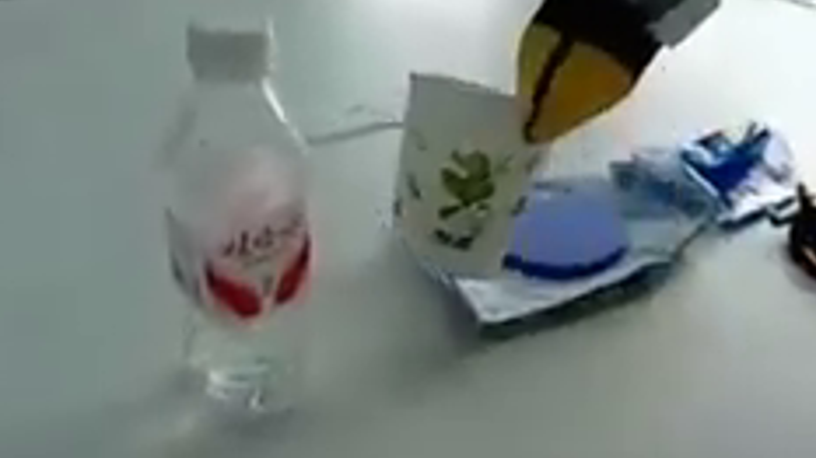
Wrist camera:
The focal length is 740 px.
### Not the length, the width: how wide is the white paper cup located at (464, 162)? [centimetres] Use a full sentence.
From the image, the width of the white paper cup located at (464, 162) is estimated at 5.8 cm.

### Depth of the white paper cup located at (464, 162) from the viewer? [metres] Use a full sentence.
The depth of the white paper cup located at (464, 162) is 0.309 m.

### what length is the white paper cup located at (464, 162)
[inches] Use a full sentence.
Measured end to end, the white paper cup located at (464, 162) is approximately 3.4 in.

